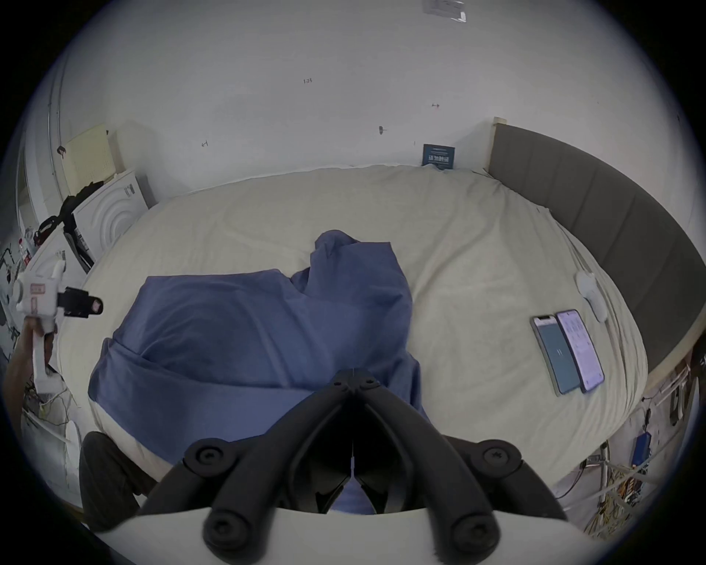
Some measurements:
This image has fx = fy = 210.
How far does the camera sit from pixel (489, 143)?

About 77.8 cm from the camera.

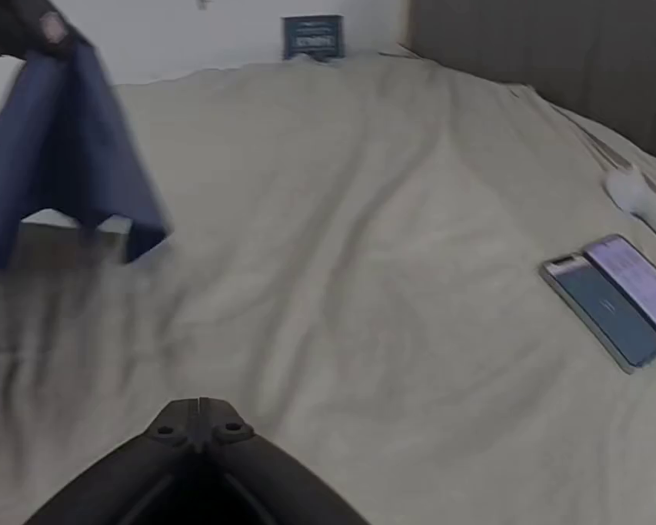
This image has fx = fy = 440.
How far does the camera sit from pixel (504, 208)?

About 49.2 cm from the camera.

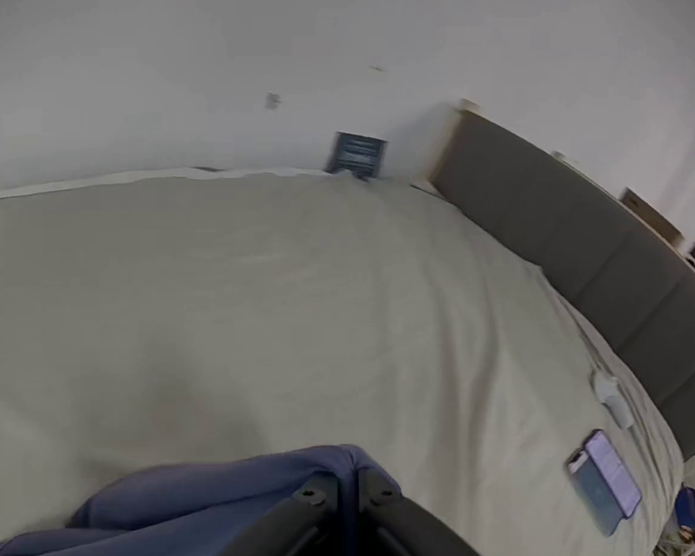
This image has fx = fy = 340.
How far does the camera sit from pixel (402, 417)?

About 35.4 cm from the camera.

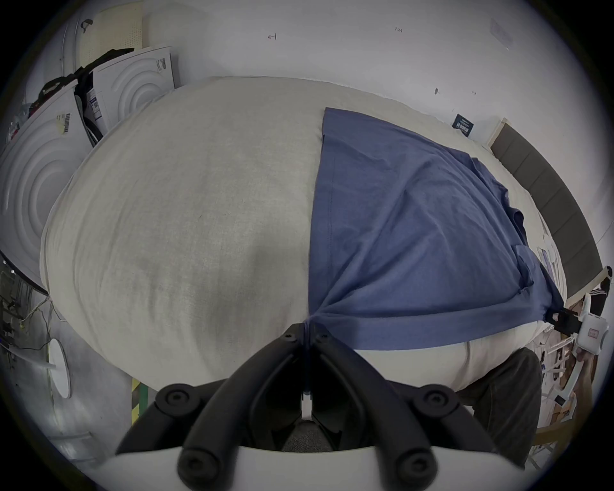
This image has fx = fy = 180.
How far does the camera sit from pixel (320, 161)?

About 23.4 cm from the camera.

